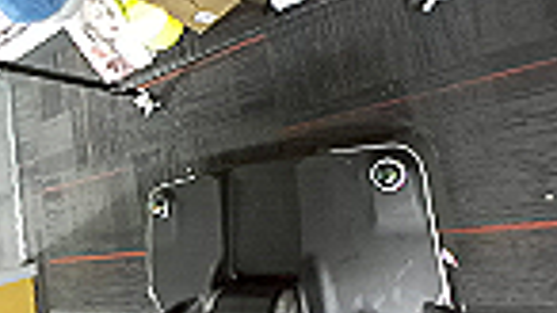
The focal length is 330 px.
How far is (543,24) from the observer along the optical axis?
2.407 feet

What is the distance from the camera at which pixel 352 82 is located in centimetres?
89.4

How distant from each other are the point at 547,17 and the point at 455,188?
0.402m

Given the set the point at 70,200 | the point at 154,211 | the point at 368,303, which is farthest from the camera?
the point at 70,200

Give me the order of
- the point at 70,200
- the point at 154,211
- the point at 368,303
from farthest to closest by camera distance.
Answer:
the point at 70,200, the point at 154,211, the point at 368,303

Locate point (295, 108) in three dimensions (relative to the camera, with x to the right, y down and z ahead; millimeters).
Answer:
(48, -136, 957)

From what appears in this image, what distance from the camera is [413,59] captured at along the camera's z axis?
83.6 centimetres

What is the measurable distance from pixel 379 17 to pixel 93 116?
1.135 metres

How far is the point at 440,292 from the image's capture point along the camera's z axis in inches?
21.43

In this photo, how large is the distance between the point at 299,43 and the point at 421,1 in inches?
12.51

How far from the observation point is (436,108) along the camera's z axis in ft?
2.680

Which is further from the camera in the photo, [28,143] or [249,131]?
[28,143]

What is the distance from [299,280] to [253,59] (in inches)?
26.03

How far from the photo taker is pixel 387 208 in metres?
0.593

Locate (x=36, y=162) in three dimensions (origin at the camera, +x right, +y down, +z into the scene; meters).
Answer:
(-1.151, 0.027, 1.496)

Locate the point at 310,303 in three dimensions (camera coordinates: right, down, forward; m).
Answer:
(0.059, 0.272, 0.621)

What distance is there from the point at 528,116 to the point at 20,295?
194.2 centimetres

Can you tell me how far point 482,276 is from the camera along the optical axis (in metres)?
0.803

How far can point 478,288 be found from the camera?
808 mm

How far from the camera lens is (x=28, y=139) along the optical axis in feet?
5.018

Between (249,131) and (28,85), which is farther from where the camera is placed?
(28,85)

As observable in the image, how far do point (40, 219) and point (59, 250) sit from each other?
0.198 meters

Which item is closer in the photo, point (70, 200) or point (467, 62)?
point (467, 62)
